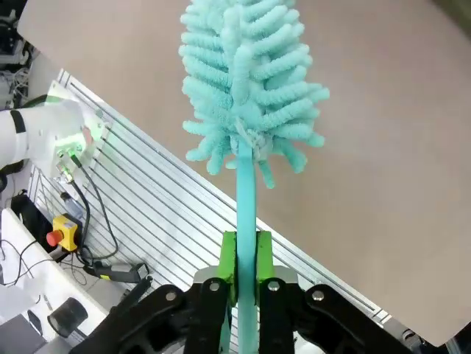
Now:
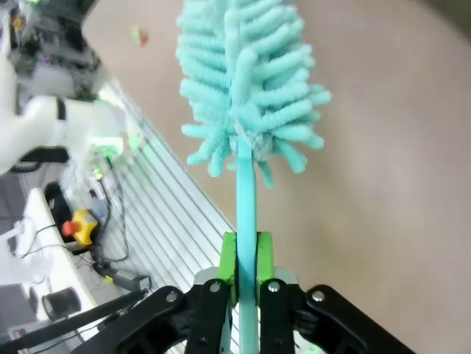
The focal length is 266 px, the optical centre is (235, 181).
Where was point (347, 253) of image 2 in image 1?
[340, 197]
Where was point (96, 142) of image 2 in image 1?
[58, 144]
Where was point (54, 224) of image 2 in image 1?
[34, 240]
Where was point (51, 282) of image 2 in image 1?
[49, 298]
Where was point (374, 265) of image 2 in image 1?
[366, 203]
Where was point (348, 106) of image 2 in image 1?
[319, 64]
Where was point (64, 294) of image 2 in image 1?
[68, 308]
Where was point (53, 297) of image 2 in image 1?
[58, 314]
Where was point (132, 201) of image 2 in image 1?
[107, 194]
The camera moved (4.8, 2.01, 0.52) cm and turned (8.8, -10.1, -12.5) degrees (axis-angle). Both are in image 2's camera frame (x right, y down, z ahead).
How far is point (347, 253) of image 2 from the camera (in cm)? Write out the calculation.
Same point in image 1: (340, 197)
Lens distortion: too large to triangulate
Depth by eye ≈ 29.3 cm
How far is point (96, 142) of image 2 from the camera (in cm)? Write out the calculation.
Same point in image 1: (58, 144)
Lens distortion: too large to triangulate
Depth by eye ≈ 56.7 cm
